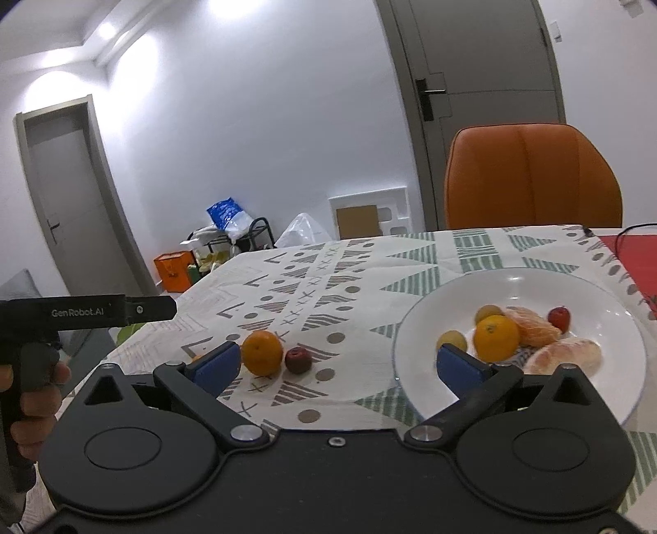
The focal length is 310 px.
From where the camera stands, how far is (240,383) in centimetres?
27.7

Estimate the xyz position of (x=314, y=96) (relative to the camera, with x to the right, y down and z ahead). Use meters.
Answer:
(-0.129, -0.985, 1.528)

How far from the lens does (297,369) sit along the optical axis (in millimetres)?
270

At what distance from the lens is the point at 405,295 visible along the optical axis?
1.115 feet

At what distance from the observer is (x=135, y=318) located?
0.180 meters

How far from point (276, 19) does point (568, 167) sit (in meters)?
1.725

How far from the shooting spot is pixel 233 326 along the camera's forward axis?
36.5cm

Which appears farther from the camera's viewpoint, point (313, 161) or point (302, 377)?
point (313, 161)

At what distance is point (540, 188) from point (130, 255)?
294.2 cm

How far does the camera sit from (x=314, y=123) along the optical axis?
1.607m

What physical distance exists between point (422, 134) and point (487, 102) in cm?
40.0

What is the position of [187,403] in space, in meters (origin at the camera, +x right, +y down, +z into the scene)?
(-0.037, 0.033, 0.064)

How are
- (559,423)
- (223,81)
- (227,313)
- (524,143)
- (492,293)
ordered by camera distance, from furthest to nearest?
(223,81) > (524,143) > (227,313) > (492,293) > (559,423)

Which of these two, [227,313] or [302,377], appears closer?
[302,377]

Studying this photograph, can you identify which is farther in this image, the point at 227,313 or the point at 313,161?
the point at 313,161

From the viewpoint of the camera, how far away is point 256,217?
6.627 feet

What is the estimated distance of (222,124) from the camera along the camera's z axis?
1763mm

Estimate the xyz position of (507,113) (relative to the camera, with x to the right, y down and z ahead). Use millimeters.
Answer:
(879, -811, 1249)

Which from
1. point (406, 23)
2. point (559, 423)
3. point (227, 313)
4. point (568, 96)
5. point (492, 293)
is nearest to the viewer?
point (559, 423)

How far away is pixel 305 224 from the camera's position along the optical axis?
171.8 cm

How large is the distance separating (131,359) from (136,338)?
0.201 feet

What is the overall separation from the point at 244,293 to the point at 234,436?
0.416 meters

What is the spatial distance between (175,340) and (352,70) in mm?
1590
